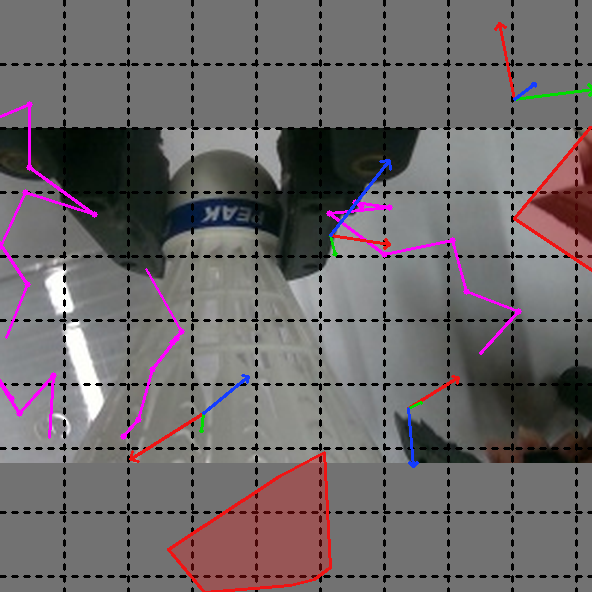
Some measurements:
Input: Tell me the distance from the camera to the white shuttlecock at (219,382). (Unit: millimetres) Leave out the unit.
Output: 69
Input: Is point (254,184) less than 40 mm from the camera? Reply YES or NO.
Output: NO
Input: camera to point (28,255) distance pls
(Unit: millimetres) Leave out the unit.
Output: 220
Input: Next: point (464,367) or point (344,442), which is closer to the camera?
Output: point (344,442)
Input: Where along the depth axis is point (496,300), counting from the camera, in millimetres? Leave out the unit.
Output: 264
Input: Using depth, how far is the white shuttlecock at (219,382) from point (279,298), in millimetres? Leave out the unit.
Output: 20
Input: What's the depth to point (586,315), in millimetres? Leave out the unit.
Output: 275
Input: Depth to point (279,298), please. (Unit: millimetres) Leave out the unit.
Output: 82
